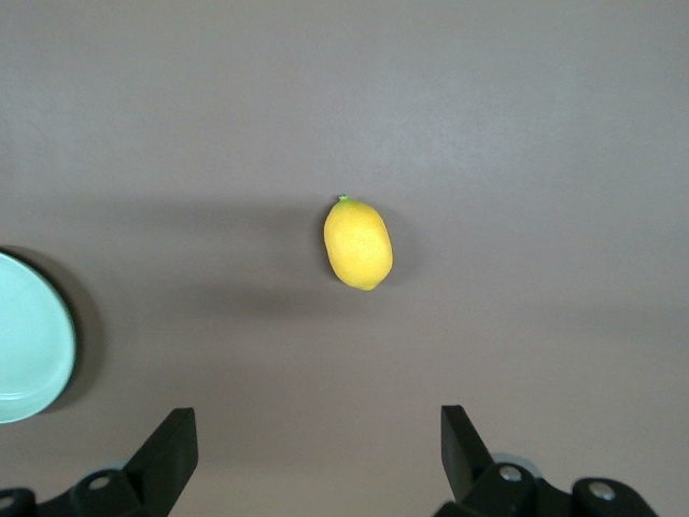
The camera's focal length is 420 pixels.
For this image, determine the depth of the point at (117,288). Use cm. about 44.2 cm
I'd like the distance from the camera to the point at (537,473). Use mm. about 479 mm
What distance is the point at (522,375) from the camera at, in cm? about 45.4 cm
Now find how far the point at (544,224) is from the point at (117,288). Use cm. about 44.9 cm
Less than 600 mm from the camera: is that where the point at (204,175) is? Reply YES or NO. YES
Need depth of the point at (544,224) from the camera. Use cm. about 42.0 cm
